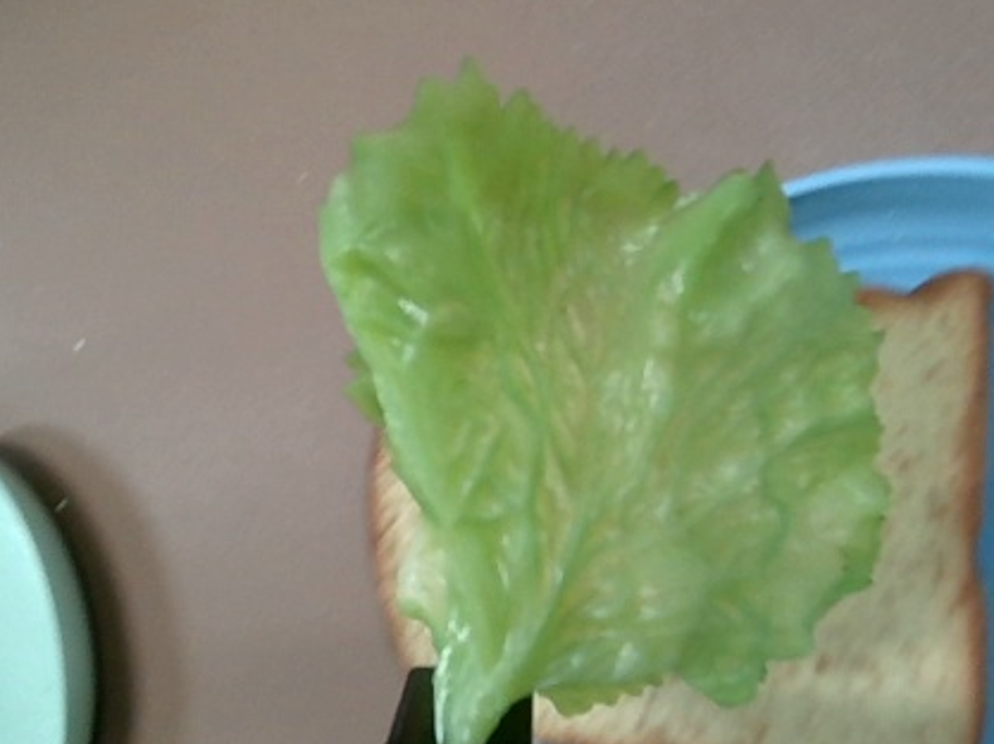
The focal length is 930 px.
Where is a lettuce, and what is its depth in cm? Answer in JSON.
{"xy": [611, 370], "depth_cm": 12.9}
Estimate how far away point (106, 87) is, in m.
0.396
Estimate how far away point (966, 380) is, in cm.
18.8
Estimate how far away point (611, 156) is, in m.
0.133
